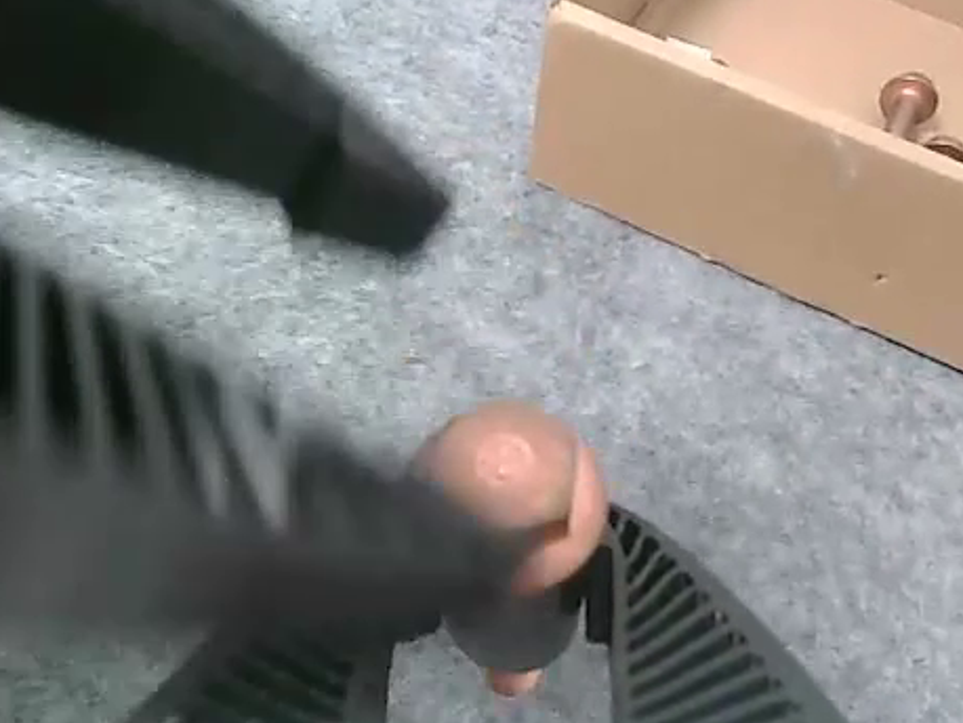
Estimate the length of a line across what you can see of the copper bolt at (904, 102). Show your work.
Real size: about 2.0 cm
Edges: (884, 84), (925, 121)
Size in pixels = sqrt((925 - 884)^2 + (121 - 84)^2) = 55 px
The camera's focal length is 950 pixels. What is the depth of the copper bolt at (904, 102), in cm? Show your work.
Distance = focal length * real size / size in pixels = 950 * 2.0 / 55 = 34.5 cm
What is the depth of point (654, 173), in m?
0.292
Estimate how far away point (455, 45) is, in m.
0.356
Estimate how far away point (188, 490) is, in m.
0.072
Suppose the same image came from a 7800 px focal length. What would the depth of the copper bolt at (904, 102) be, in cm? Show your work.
Distance = focal length * real size / size in pixels = 7800 * 2.0 / 55 = 283.6 cm
